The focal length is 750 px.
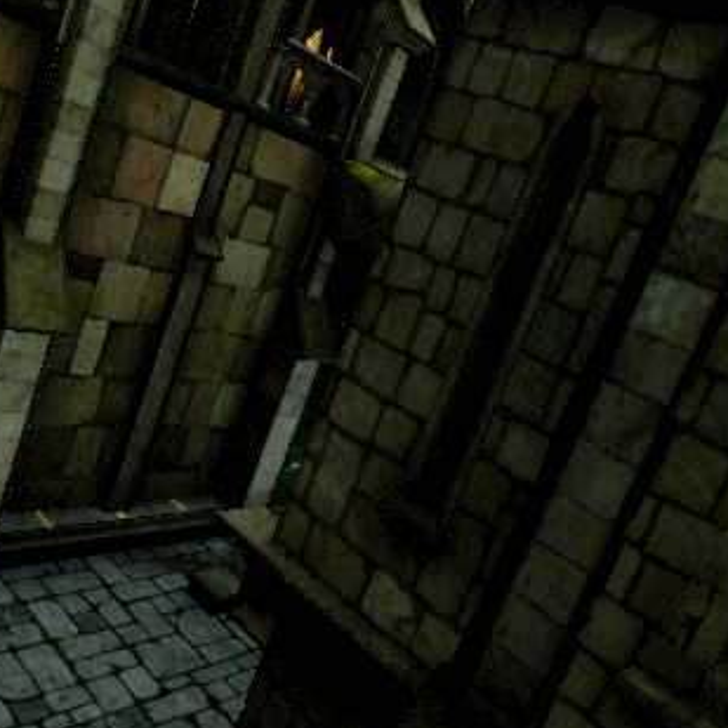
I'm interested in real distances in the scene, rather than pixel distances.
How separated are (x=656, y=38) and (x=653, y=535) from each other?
8.16 ft

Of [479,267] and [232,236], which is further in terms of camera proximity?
[232,236]

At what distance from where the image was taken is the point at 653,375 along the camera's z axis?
3.52 m

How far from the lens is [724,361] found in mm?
3287

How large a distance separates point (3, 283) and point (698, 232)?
10.3 m

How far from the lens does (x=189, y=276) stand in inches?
555

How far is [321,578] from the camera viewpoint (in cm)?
492

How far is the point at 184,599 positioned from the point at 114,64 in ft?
30.4

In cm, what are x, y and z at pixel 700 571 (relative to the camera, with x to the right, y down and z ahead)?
(152, 93, 330)

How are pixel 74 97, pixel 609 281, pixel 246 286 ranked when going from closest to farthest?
1. pixel 609 281
2. pixel 74 97
3. pixel 246 286

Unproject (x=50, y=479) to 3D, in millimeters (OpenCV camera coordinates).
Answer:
(-5633, 2083, 14221)

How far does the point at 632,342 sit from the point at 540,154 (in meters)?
1.21

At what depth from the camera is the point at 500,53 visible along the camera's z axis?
4.30m

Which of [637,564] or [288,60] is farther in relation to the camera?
[288,60]

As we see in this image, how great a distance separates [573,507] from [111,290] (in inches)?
446

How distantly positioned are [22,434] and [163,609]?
399 cm

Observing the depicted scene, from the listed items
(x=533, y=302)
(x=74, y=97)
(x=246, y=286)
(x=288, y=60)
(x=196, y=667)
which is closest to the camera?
(x=533, y=302)

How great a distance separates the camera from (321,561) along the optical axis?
491 cm

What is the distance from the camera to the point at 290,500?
5.13 metres

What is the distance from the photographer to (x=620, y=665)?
350 centimetres

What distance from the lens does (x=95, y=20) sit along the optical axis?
10.9 metres

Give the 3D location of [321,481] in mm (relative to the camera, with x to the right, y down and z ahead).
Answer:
(-256, 762, 4960)

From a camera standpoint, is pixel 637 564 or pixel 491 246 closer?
pixel 637 564
